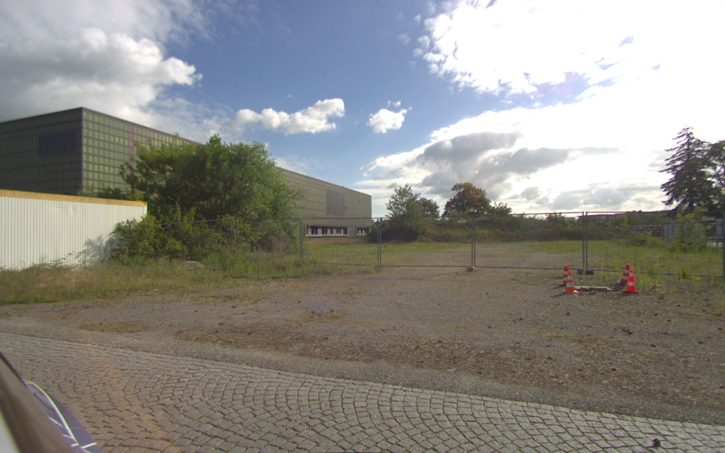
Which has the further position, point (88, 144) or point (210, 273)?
point (88, 144)

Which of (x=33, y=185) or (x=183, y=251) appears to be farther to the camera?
(x=33, y=185)

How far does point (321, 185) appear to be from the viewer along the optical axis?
64.0 m

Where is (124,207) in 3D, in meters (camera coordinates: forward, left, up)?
(14.60, 9.02, 0.68)

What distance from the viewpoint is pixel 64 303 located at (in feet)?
26.3

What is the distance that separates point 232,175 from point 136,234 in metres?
6.37

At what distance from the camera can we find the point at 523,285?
9683 mm

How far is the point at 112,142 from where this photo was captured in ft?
95.5

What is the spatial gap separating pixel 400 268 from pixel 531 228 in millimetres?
55568

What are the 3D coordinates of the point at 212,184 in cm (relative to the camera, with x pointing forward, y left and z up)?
(2034, 782, 217)

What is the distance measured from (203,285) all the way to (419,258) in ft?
40.0

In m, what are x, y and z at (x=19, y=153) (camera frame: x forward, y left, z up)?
(29.45, 26.36, 5.46)

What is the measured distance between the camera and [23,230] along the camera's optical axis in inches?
454

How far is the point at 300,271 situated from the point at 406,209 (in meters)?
41.0

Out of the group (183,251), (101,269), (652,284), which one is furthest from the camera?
(183,251)

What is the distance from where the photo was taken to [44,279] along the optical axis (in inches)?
381

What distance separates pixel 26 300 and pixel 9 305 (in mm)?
341

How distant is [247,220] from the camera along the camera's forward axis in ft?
66.8

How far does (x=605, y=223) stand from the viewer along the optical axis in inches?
2671

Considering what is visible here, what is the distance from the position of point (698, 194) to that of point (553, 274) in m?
83.6

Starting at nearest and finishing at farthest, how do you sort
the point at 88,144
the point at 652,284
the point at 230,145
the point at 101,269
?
the point at 652,284 → the point at 101,269 → the point at 230,145 → the point at 88,144

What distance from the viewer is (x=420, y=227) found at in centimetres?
5035

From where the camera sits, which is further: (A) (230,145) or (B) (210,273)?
(A) (230,145)
